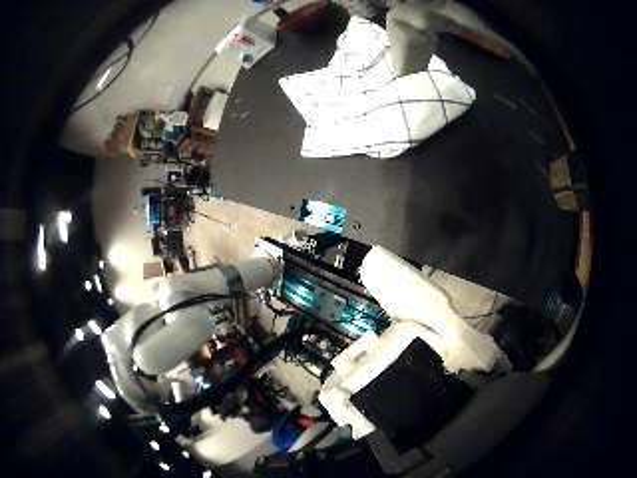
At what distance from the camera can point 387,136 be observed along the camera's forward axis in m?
0.165

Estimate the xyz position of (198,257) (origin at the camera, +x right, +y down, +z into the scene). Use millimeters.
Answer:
(-2869, 533, 3013)

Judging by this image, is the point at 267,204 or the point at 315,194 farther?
the point at 267,204

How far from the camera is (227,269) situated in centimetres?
33.7

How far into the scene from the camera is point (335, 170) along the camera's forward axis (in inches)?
9.77

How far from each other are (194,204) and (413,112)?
13.311ft

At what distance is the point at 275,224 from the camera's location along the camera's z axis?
56.55 inches

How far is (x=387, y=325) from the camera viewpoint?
304mm

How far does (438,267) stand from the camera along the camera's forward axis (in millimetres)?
179

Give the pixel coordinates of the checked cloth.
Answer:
(373, 94)

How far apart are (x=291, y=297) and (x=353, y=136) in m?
0.446

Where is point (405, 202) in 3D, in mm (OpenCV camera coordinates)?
(125, -48, 197)

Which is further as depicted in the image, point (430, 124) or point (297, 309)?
point (297, 309)

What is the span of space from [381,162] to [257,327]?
8.213ft

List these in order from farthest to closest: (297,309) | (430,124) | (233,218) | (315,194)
(233,218)
(297,309)
(315,194)
(430,124)

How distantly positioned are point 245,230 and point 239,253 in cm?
37.6

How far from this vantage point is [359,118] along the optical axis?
18.4cm

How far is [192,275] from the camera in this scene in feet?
0.873
